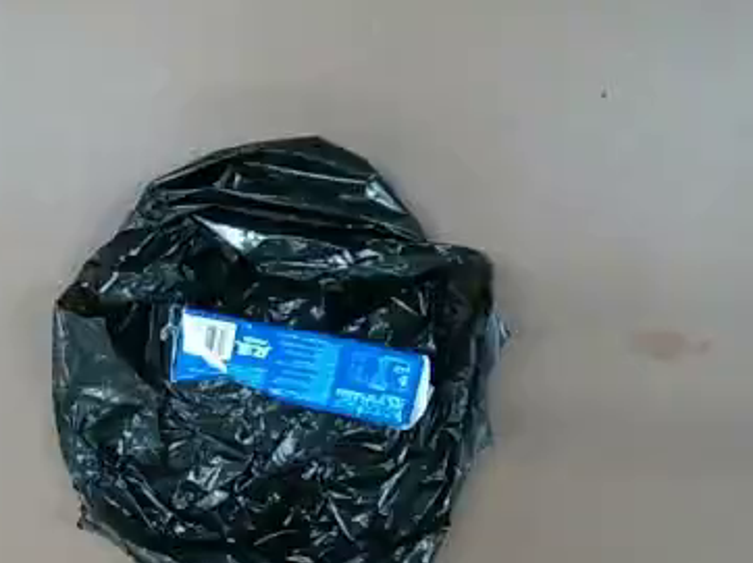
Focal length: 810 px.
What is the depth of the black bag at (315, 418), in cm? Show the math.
Actual span: about 33.0 cm
Edge pixels: (102, 247), (449, 526)
Apparent span = sqrt((449 - 102)^2 + (526 - 247)^2) = 445 px
Depth = focal length * actual span / apparent span = 810 * 33.0 / 445 = 60.1 cm
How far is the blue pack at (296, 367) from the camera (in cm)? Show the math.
Actual span: about 18.6 cm
Edge pixels: (173, 342), (430, 395)
Apparent span = sqrt((430 - 173)^2 + (395 - 342)^2) = 262 px
Depth = focal length * actual span / apparent span = 810 * 18.6 / 262 = 57.5 cm
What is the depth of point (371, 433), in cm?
63.5
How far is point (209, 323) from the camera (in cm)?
56.2
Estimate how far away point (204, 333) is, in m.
0.563
